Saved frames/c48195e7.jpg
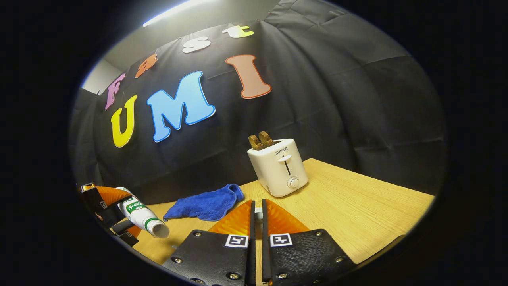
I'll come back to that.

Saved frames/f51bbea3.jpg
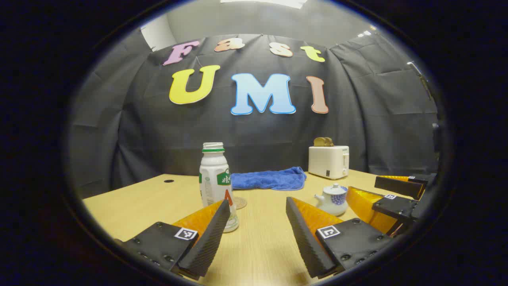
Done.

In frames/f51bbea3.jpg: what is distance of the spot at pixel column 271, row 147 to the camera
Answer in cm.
68 cm
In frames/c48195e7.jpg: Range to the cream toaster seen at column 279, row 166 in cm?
32 cm
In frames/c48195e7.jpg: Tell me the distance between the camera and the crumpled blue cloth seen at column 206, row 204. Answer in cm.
39 cm
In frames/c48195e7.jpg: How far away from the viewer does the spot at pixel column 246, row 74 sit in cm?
57 cm
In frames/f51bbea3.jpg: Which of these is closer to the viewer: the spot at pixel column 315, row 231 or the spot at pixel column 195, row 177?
the spot at pixel column 315, row 231
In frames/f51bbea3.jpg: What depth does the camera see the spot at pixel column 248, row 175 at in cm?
53 cm
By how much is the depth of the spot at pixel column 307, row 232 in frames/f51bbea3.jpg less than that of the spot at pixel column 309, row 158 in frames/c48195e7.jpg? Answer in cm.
52 cm
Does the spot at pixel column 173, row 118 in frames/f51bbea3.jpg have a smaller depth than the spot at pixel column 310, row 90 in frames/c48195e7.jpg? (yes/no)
no
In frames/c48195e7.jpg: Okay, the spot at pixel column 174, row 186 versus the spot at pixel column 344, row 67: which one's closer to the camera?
the spot at pixel column 344, row 67
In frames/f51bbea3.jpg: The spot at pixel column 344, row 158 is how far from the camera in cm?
47 cm
